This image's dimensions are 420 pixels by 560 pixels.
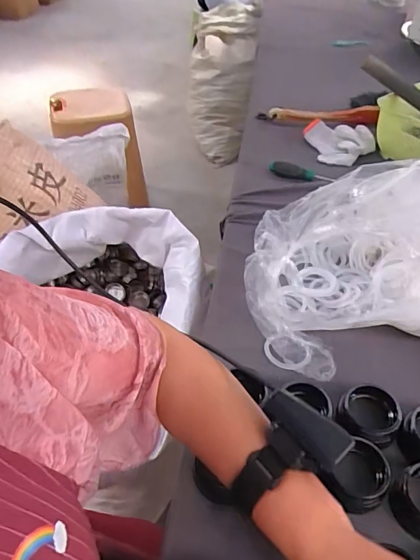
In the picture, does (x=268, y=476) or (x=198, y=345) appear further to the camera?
(x=198, y=345)

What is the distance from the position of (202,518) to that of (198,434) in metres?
0.112

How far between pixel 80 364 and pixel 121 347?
38mm

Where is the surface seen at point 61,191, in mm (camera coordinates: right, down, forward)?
(-299, -178, 890)

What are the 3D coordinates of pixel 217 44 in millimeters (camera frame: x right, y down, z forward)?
(39, -1176, 2214)

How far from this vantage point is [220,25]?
7.602 ft

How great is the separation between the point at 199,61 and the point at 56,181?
179.4cm

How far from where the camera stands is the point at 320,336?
56.9 centimetres

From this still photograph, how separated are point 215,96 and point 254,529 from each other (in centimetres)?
228.3

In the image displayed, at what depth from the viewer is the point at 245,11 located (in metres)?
2.276

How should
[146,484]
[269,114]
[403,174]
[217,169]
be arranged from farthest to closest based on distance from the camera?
[217,169] → [269,114] → [146,484] → [403,174]

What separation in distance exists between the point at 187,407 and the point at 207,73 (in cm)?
230.1

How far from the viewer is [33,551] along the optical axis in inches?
10.33

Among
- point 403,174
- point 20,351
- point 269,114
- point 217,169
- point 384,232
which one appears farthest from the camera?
point 217,169

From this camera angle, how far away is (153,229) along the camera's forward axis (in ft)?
2.601

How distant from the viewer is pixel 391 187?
21.71 inches

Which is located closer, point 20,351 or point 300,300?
point 20,351

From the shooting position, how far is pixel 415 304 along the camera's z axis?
1.637ft

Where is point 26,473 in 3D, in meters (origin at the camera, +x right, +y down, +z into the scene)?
(-0.118, 0.124, 0.285)

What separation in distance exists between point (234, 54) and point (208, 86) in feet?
0.739

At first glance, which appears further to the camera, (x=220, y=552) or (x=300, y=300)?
(x=300, y=300)

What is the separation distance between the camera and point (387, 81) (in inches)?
36.66

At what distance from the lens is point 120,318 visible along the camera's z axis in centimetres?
37.3
